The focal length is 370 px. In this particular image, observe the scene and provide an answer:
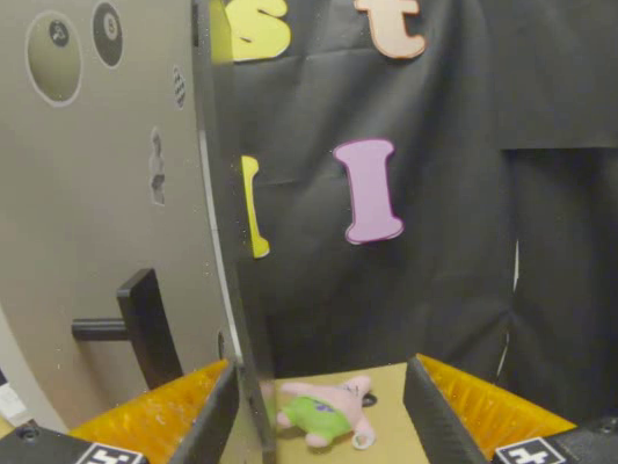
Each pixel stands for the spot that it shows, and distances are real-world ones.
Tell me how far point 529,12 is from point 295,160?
2.557ft

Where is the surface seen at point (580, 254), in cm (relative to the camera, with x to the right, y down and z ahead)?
(66.8, 7.2, 73.9)

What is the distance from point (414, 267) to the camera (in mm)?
1053

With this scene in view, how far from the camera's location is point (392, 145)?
0.957 meters

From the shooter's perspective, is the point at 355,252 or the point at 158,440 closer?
the point at 158,440

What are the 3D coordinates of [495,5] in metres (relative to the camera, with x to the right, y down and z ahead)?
(0.526, -0.716, 0.749)

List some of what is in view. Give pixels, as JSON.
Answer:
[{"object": "black handle", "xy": [139, 327]}, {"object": "shoe cabinet door", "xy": [74, 180]}]

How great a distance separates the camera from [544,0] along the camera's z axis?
1.840 feet

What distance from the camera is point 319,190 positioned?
0.984 meters

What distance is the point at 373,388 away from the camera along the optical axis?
94.5 cm

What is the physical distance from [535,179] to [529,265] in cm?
29.3

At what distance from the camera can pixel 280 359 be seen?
3.657 ft

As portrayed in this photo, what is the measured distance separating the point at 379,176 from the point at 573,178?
1.691 feet

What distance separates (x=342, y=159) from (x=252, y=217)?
0.298 metres

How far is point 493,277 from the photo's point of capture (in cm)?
105.9

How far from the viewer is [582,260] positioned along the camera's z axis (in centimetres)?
72.9

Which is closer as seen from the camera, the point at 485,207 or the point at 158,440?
the point at 158,440
